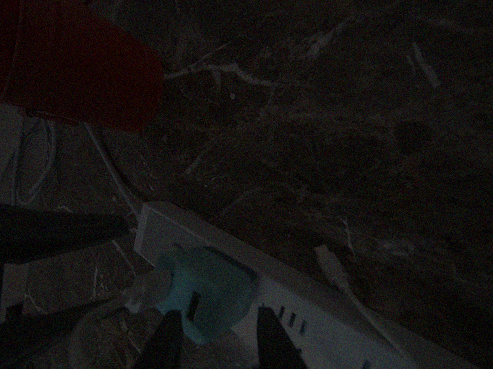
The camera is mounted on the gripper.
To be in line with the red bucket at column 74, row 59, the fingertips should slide 11 cm to the left.
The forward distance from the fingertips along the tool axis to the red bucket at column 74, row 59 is 13 cm.
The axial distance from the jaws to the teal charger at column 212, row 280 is 2 cm.
